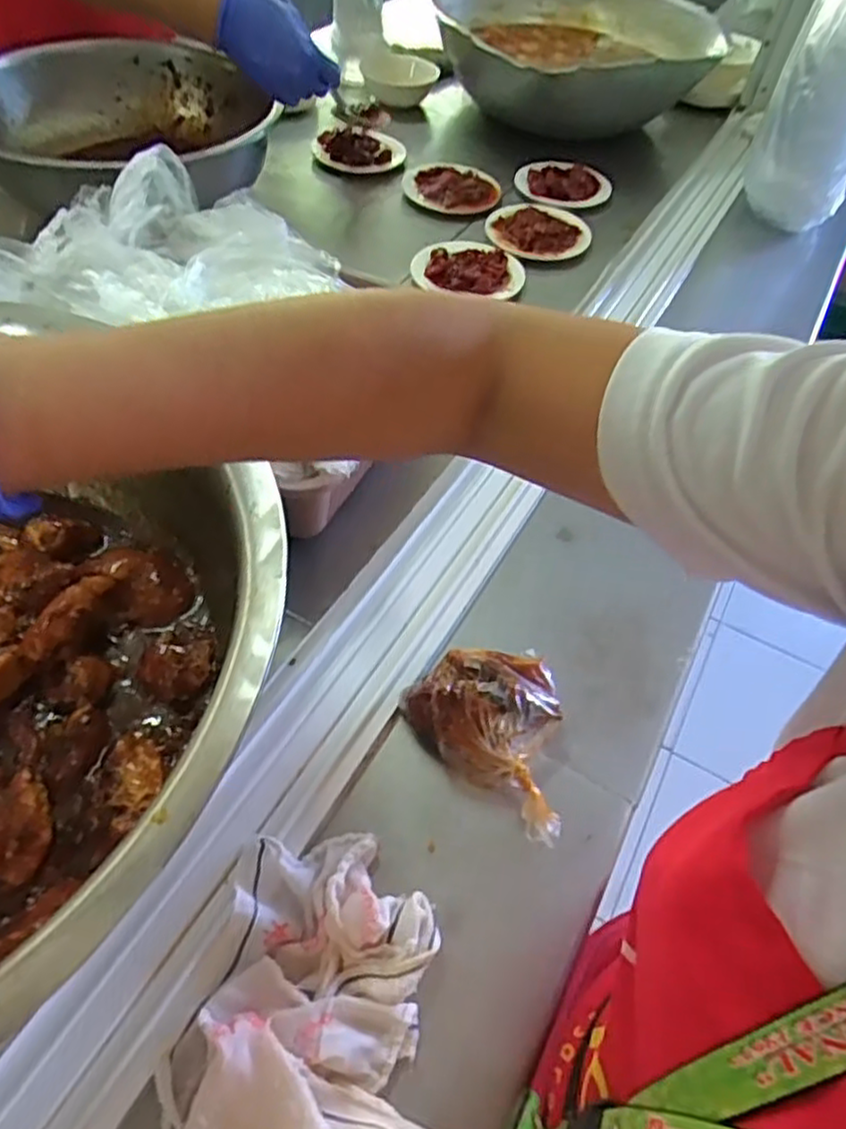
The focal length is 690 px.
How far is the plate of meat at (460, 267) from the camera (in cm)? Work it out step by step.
Edges: (410, 262), (525, 276)
True span ≈ 15.3 cm
Span in pixels = √((525 − 410)² + (276 − 262)²) = 116 px
Distance from the camera = focal length × true span / span in pixels = 690 × 15.3 / 116 = 91.0 cm
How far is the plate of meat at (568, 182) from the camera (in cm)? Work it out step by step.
Edges: (514, 175), (612, 193)
True span ≈ 15.4 cm
Span in pixels = √((612 − 514)² + (193 − 175)²) = 100 px
Distance from the camera = focal length × true span / span in pixels = 690 × 15.4 / 100 = 106.3 cm
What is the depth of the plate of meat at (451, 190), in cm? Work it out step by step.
Edges: (402, 186), (502, 191)
True span ≈ 15.2 cm
Span in pixels = √((502 − 402)² + (191 − 186)²) = 100 px
Distance from the camera = focal length × true span / span in pixels = 690 × 15.2 / 100 = 104.9 cm
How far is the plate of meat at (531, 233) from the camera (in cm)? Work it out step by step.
Edges: (485, 224), (590, 244)
True span ≈ 15.3 cm
Span in pixels = √((590 − 485)² + (244 − 224)²) = 107 px
Distance from the camera = focal length × true span / span in pixels = 690 × 15.3 / 107 = 98.7 cm
